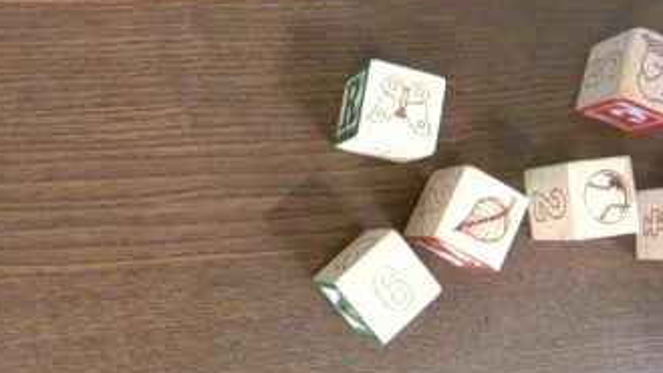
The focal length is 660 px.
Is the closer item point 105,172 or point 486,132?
point 105,172

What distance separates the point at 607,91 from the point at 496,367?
0.123m

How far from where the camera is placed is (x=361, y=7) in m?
0.282

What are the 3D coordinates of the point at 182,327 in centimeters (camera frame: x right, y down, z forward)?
(-5.8, 5.5, 24.7)

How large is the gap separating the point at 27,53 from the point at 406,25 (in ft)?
0.510

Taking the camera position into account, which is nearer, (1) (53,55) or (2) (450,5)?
(1) (53,55)

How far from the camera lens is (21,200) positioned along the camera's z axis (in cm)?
23.4

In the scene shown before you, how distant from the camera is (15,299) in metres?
0.230

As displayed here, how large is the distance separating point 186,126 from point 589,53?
0.184m

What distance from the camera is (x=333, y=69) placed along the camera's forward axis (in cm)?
27.6

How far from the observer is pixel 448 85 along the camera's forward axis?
11.42 inches

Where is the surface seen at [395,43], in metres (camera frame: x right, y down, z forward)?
(0.026, -0.060, 0.285)

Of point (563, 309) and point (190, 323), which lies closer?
point (190, 323)

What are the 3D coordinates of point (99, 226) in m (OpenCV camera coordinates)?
(-0.089, 0.015, 0.242)

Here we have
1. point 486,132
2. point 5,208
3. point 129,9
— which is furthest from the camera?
point 486,132

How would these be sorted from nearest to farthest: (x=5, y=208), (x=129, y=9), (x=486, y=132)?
(x=5, y=208) < (x=129, y=9) < (x=486, y=132)

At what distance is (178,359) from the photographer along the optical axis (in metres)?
0.246

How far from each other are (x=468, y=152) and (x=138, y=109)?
140 mm

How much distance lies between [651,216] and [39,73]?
262mm

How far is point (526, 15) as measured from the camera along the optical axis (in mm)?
305

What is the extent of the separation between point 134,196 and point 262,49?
0.079 m

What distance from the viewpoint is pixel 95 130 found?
0.245 meters

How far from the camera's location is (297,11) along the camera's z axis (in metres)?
0.273
